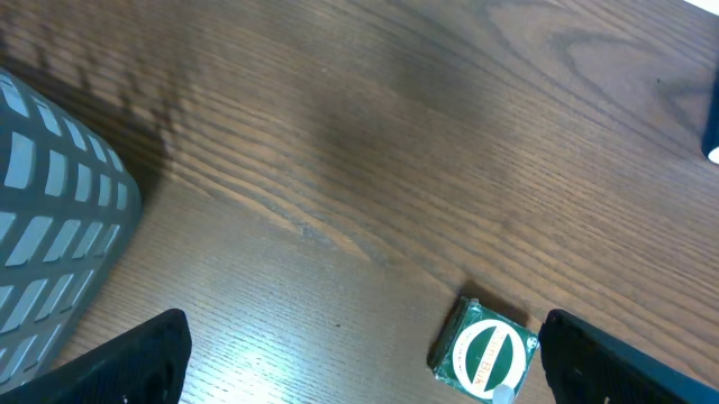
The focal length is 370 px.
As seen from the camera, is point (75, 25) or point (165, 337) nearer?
point (165, 337)

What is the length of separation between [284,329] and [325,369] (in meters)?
0.04

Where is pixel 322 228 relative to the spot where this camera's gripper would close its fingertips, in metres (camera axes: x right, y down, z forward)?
(-0.031, -0.013, 0.199)

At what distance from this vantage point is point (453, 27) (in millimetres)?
331

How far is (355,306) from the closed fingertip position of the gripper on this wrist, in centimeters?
19.8

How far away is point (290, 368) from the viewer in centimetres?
27.6

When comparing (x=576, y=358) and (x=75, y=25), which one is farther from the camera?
(x=75, y=25)

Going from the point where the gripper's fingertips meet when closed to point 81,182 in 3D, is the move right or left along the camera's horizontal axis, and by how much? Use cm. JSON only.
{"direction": "left", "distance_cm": 14.4}

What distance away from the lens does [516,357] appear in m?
0.27

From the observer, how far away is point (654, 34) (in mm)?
350

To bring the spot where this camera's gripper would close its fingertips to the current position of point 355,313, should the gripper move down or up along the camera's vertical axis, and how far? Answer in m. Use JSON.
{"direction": "down", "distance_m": 0.054}

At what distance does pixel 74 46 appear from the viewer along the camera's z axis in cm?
29.5

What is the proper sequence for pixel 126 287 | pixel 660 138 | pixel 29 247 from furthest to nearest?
pixel 660 138
pixel 126 287
pixel 29 247

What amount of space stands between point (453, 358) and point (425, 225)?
4.07 inches

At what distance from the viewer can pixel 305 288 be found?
0.29 metres

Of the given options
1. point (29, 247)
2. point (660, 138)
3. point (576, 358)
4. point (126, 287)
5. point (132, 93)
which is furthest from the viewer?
point (660, 138)

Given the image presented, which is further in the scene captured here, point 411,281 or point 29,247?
point 411,281

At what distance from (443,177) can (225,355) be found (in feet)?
0.73

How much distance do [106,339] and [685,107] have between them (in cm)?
53.7

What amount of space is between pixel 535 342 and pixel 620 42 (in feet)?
0.96

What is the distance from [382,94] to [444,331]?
20.4 centimetres

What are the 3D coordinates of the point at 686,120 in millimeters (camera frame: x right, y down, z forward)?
(306, -77, 340)

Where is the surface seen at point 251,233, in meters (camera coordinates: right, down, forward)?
(-0.088, 0.025, 0.288)

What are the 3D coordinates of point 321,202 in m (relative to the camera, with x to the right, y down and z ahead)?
(-0.033, 0.000, 0.297)

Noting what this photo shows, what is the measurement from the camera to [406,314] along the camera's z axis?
0.29 metres

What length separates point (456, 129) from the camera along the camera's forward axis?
317 millimetres

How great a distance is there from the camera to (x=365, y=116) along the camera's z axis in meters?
0.31
